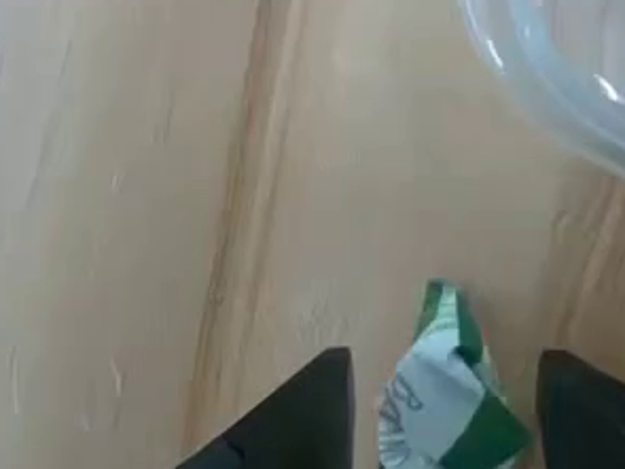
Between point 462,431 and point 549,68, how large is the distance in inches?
2.66

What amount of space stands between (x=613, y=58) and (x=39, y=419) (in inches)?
4.97

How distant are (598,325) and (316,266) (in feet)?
0.17

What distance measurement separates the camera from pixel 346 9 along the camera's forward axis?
0.425 feet

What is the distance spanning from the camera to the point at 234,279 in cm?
12.9

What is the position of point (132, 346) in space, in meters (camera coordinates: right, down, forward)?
(-0.033, 0.021, 0.131)

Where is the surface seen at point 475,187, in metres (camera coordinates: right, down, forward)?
(0.030, -0.009, 0.125)

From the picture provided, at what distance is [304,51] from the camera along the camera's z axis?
130 mm

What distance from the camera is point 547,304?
0.12 meters

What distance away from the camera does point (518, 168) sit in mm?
124

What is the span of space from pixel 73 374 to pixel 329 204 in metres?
0.06

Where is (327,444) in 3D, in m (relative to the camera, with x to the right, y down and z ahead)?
(0.002, 0.025, 0.081)

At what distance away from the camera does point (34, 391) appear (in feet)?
0.44

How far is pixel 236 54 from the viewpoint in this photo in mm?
132

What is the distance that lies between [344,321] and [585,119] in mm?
58

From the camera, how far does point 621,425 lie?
7.3 centimetres

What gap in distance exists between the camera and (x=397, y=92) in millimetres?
127
